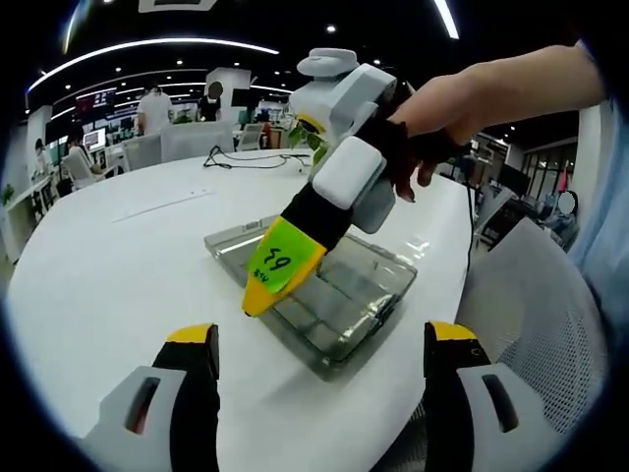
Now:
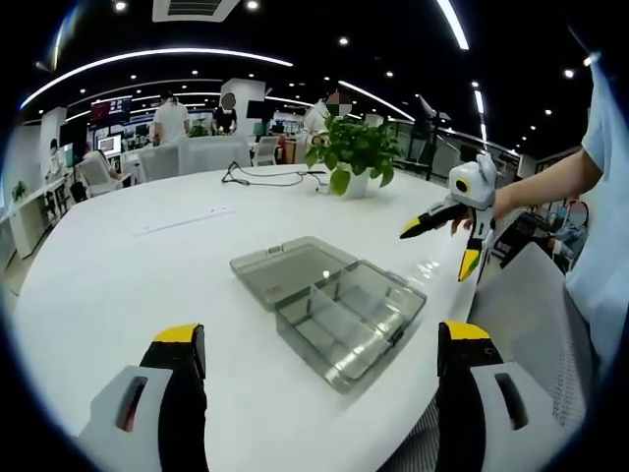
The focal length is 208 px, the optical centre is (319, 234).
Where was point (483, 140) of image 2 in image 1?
hidden
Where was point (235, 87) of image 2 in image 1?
[220, 75]
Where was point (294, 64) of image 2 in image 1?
[280, 52]
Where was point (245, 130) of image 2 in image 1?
[229, 118]
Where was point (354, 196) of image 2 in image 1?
hidden
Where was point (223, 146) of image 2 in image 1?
[207, 133]
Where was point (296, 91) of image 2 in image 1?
[281, 80]
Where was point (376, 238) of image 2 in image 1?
hidden
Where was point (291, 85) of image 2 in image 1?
[276, 73]
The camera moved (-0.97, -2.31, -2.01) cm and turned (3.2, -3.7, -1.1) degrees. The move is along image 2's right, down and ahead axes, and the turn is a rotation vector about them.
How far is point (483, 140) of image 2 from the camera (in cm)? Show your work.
In image 1: hidden, so can't triangulate
Depth by eye ~ 370.4 cm
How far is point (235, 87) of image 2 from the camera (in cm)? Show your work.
In image 1: (220, 75)
Lens distortion: too large to triangulate
Depth by eye ~ 396.9 cm
